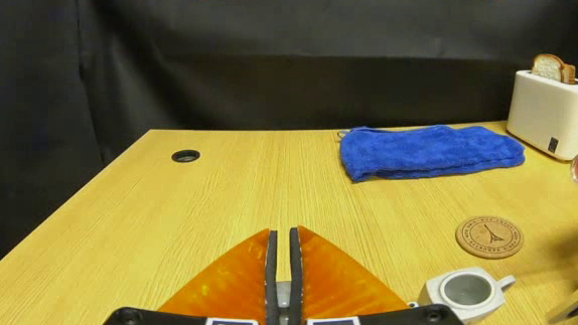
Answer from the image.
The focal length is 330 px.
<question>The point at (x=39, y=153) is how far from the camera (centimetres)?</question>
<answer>59.5 cm</answer>
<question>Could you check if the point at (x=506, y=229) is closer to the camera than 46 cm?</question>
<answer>yep</answer>
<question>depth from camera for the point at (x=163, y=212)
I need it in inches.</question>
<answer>15.7 in</answer>
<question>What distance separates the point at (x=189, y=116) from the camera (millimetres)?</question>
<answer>720 mm</answer>
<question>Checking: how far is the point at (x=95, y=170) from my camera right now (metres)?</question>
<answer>0.740 m</answer>
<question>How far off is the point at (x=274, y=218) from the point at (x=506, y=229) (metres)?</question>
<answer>0.295 m</answer>
